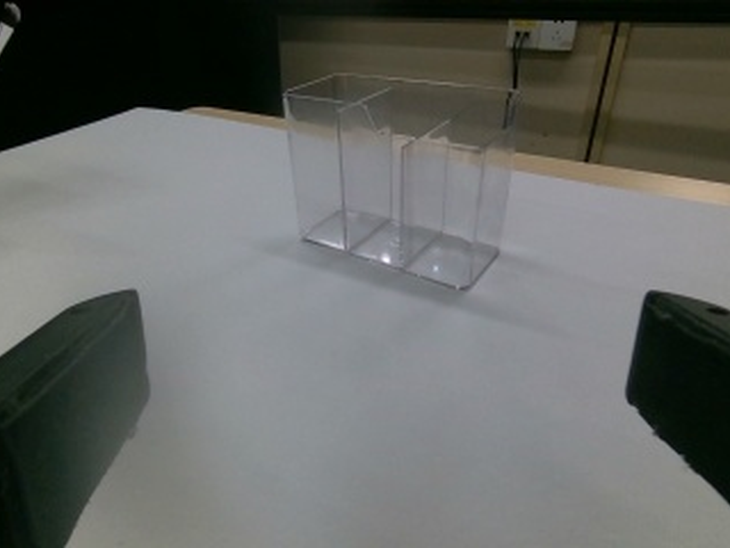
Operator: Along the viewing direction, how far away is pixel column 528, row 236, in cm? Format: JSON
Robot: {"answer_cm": 34.3}
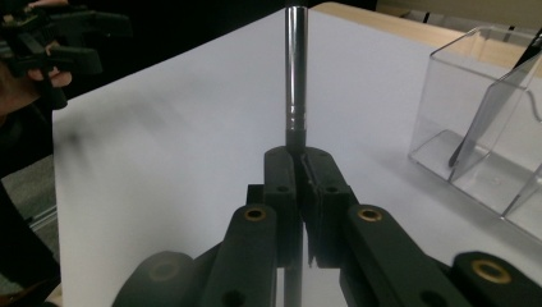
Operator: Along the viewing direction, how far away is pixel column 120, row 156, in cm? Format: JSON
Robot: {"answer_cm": 33.4}
